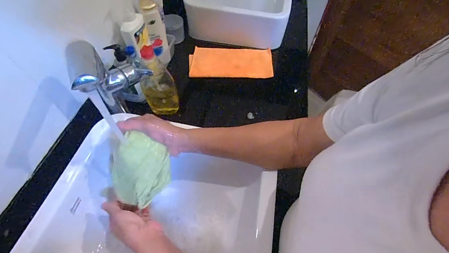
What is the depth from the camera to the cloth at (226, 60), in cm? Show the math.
Edges: (189, 62), (272, 63)
Physical span across the view ≈ 30.7 cm
Apparent span = √((272 - 189)² + (63 - 62)²) = 83 px
Focal length ≈ 220 px
Depth = focal length × physical span / apparent span = 220 × 30.7 / 83 = 81.4 cm
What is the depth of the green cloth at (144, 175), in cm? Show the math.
Edges: (139, 131), (139, 209)
Physical span across the view ≈ 14.0 cm
Apparent span = 209 - 131 = 78 px
Depth = focal length × physical span / apparent span = 220 × 14.0 / 78 = 39.5 cm
